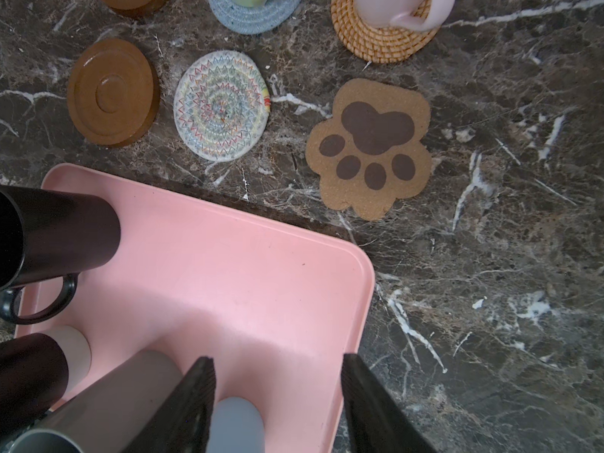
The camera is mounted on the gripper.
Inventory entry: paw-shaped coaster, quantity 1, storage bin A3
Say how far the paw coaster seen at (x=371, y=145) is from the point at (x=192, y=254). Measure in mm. 212 mm
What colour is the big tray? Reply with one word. Pink
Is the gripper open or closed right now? It is open
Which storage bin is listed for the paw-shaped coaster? The paw-shaped coaster is listed in storage bin A3.
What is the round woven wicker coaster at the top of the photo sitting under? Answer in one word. Mug
